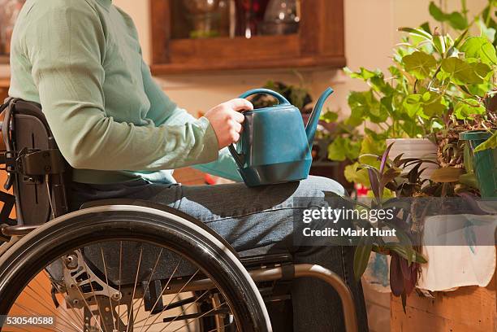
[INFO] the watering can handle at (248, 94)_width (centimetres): 10.6
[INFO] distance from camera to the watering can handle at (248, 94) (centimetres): 240.0
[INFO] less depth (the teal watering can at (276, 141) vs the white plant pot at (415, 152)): teal watering can
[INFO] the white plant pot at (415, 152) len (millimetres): 141
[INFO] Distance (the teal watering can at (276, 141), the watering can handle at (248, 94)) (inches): 5.2
